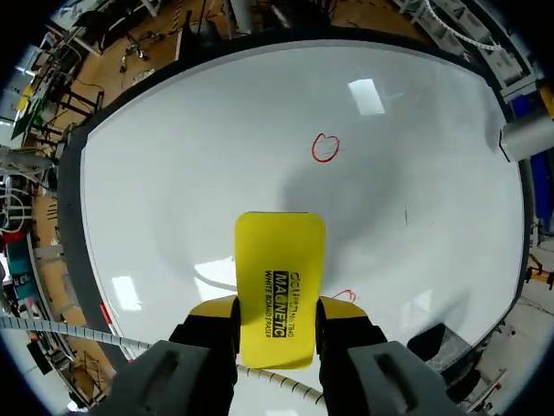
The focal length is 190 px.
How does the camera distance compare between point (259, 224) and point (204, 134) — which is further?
point (204, 134)

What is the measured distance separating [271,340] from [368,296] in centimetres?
13.3

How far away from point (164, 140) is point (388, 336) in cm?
36.1

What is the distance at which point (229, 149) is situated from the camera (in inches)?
7.20

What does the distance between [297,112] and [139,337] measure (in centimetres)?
37.8

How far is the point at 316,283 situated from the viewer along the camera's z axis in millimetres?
94

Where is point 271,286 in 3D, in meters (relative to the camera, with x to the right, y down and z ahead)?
(-0.003, 0.040, 0.093)

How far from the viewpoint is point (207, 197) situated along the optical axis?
0.184m

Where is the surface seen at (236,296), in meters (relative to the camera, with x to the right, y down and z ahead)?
(-0.022, 0.048, 0.095)

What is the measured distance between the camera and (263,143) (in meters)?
0.181

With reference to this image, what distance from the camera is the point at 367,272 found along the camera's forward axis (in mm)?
174

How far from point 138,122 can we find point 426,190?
36.9cm

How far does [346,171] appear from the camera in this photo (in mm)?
176

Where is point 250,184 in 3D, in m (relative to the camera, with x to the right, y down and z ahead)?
(-0.025, -0.023, 0.181)

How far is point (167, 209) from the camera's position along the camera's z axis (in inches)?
7.34

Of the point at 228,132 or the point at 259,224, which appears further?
the point at 228,132

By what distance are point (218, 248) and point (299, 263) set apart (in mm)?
113

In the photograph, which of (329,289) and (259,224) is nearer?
(259,224)

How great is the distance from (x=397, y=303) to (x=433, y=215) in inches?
4.35

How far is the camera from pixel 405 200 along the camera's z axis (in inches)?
6.78

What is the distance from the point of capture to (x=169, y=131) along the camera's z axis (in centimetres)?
18.8
